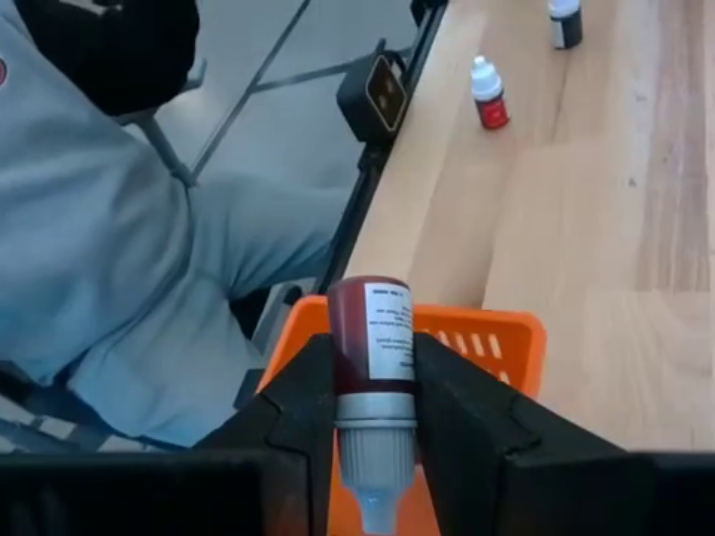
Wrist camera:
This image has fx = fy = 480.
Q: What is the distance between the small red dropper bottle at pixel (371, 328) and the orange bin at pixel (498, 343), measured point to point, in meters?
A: 0.110 m.
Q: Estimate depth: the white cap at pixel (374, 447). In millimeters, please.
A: 90 mm.
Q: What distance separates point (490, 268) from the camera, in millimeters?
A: 269 mm.
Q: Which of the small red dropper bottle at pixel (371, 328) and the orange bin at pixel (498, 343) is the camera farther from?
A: The orange bin.
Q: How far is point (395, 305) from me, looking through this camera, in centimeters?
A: 9.9 cm.
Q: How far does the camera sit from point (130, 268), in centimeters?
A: 65.7 cm.
